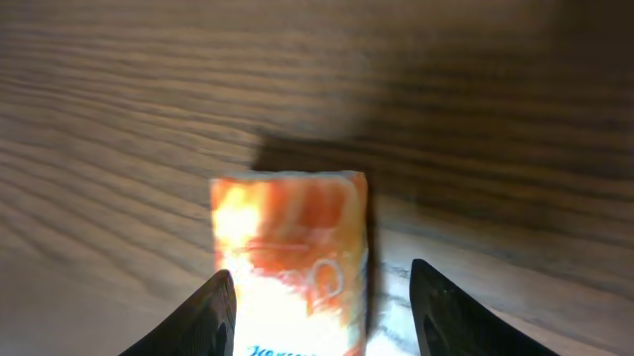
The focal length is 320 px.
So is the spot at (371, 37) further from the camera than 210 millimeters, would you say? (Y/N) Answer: N
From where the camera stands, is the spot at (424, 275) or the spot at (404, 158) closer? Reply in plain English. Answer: Should be the spot at (424, 275).
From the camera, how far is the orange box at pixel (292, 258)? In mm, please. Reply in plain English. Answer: The depth is 108 millimeters.
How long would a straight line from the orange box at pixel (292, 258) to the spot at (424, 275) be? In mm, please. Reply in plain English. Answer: 43 millimeters
